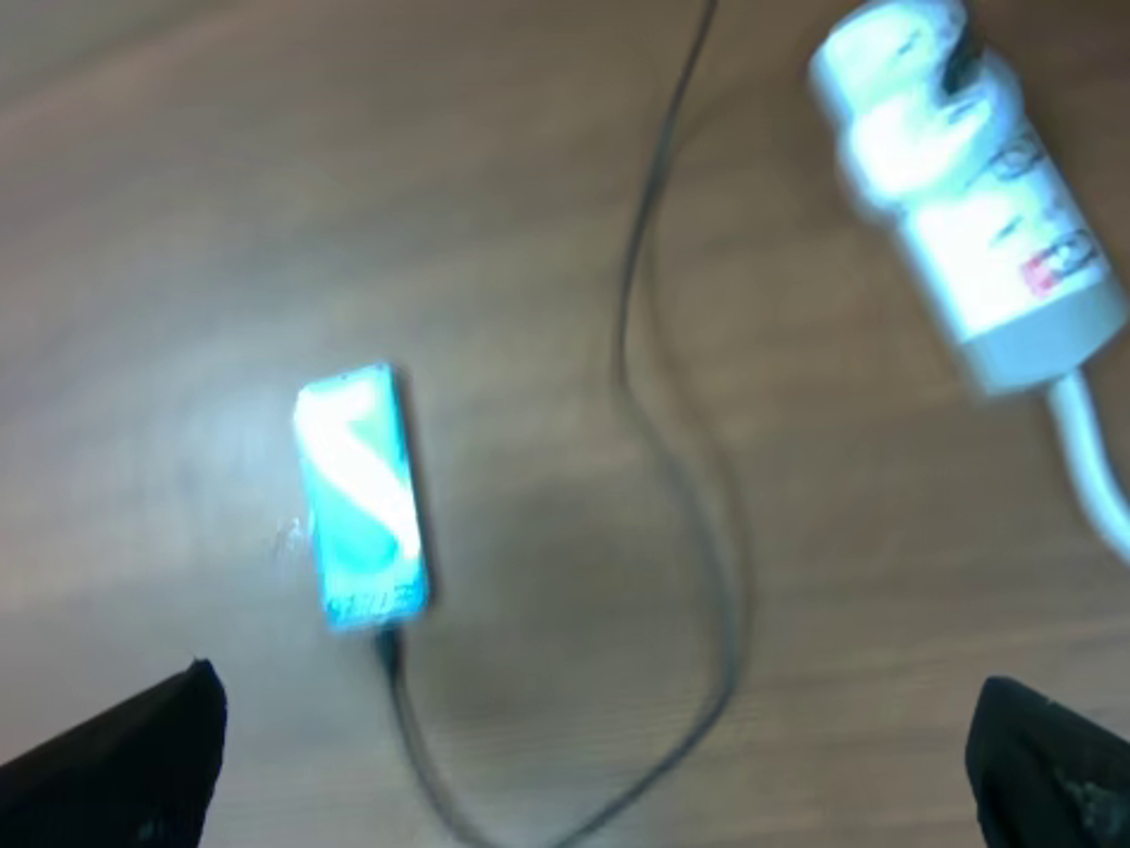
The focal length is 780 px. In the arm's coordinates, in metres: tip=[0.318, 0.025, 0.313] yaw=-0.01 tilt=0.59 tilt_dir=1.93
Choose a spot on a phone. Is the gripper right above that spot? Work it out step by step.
Phone: at (347, 419)
Spot straight below the gripper: (746, 564)
Offset right in the image ≈ -0.239 m
Offset up in the image ≈ 0.083 m
Image right, in the arm's axes = (cos(yaw), sin(yaw)) = (cos(-0.01), sin(-0.01)) = (1.000, -0.010)
Image up, in the arm's axes = (-sin(yaw), cos(yaw)) = (0.010, 1.000)
Move = offset right · image right + offset up · image up = -0.239 · (1.000, -0.010) + 0.083 · (0.010, 1.000) = (-0.238, 0.085) m
Goal = tip + move = (0.318, 0.025) + (-0.238, 0.085) = (0.080, 0.110) m
Distance to move = √((-0.238)² + 0.085²) = 0.253 m
Lined up (within 0.02 m)? 0.253 ≥ 0.02, so no
